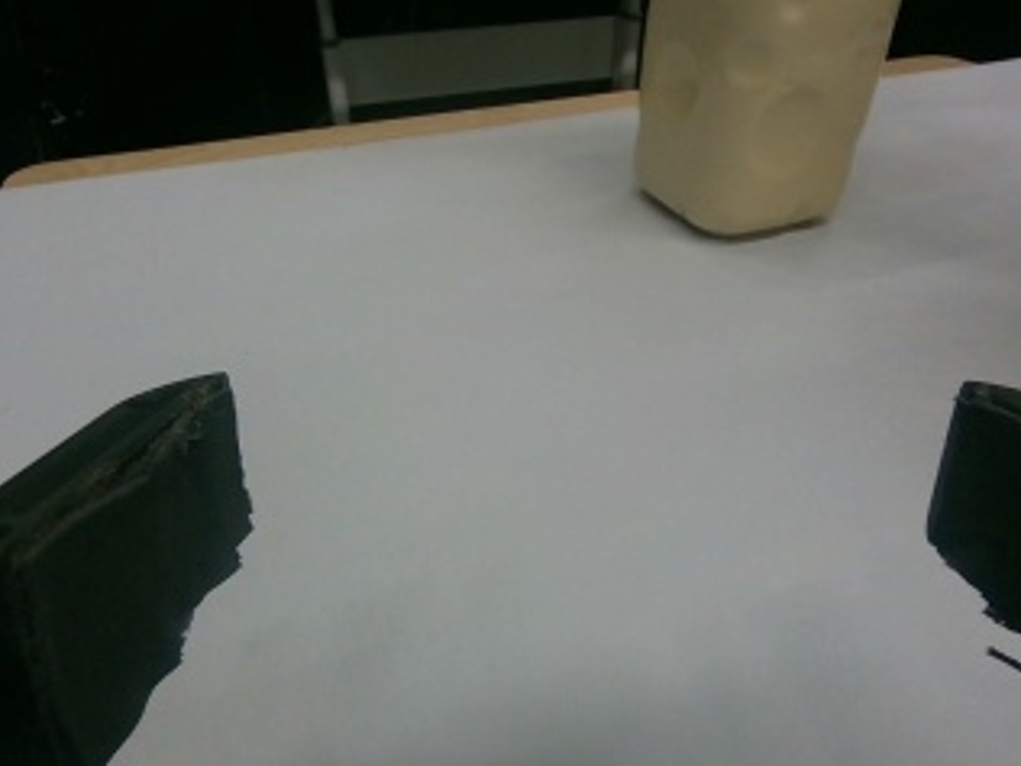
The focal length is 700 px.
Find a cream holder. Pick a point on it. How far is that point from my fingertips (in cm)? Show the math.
Where the fingertips would meet: at (580, 425), depth ≈ 11.4 cm
Cream holder: at (760, 101), depth ≈ 27.9 cm
Forward = object depth − fingertip depth = 27.9 − 11.4 = 16.5 cm
Right of the fingertips ≈ 8.6 cm
Down from the fingertips ≈ -11.8 cm
Straight-line distance = √(forward² + right² + down²) = √(16.5² + 8.6² + (-11.8)²) = 22.0 cm
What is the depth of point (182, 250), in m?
0.316
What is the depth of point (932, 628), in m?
0.167
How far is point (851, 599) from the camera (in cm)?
17.4
